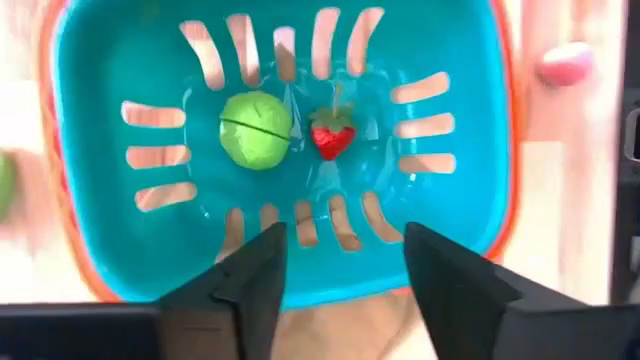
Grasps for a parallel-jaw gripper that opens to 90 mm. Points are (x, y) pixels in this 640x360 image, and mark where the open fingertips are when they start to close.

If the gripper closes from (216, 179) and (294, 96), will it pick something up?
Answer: No

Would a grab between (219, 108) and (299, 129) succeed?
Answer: Yes

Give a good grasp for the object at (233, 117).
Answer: [[226, 90], [289, 170]]

